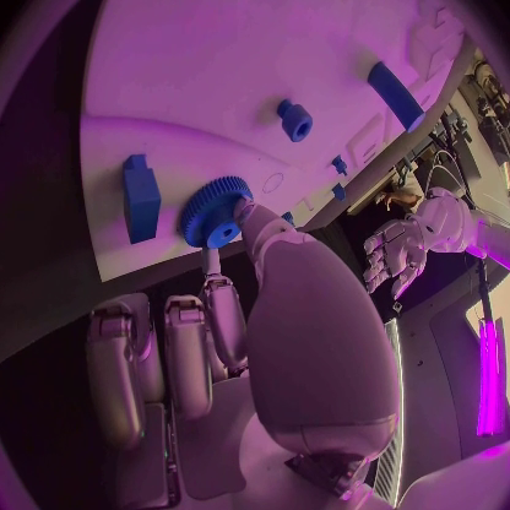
### From where this photo was taken, how far away is the gear? Roughly is fine.
~11 cm

### Length of the blue block? Roughly is fine.
~3 cm

